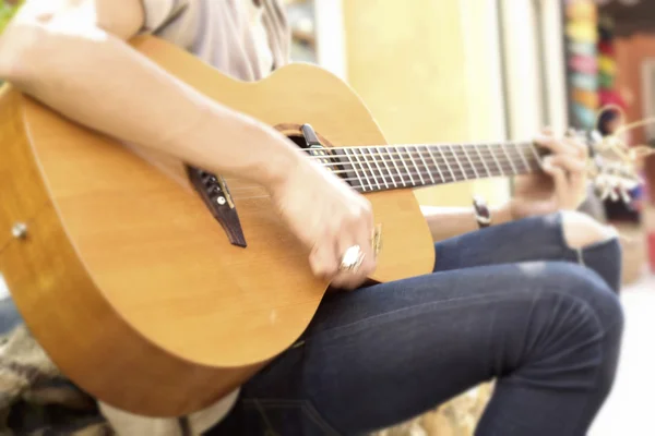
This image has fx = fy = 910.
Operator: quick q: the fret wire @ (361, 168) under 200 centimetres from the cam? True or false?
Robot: true
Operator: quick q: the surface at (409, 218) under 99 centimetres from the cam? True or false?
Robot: false
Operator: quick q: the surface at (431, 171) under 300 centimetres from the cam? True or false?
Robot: true
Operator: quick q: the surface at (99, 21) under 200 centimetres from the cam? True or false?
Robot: true
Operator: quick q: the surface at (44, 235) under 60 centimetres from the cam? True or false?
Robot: false
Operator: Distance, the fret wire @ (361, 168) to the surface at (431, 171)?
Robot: 18 centimetres
